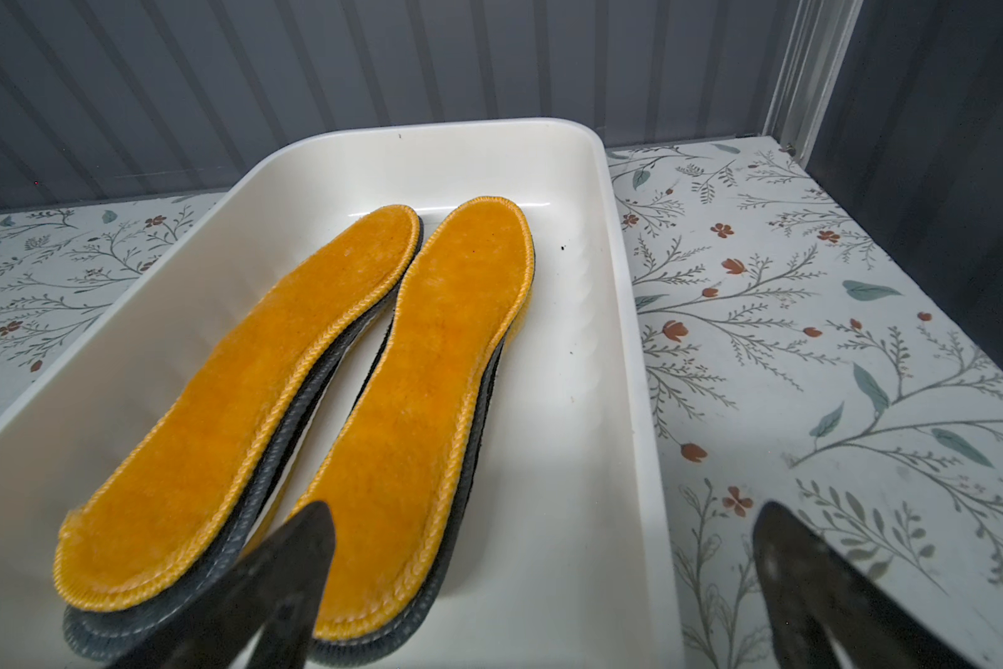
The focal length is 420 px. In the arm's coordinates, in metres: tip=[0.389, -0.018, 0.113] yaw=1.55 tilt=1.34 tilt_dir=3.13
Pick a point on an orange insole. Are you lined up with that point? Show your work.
Orange insole: pixel (154, 516)
Where the gripper would land, going straight down: (563, 646)
Error right in the picture ~ -0.159 m
Error up in the picture ~ 0.031 m
Picture right, in the arm's axes = (cos(yaw), sin(yaw)) = (cos(1.55), sin(1.55)) = (0.021, 1.000)
Picture up, in the arm's axes = (-sin(yaw), cos(yaw)) = (-1.000, 0.021)
Move = error right * picture right + error up * picture up = -0.159 * (0.021, 1.000) + 0.031 * (-1.000, 0.021) = (-0.034, -0.158) m
New position = tip + move = (0.389, -0.018) + (-0.034, -0.158) = (0.355, -0.176) m
Distance to move = sqrt((-0.034)**2 + (-0.158)**2) = 0.162 m
Lined up (within 0.02 m)? 0.162 >= 0.02, so no
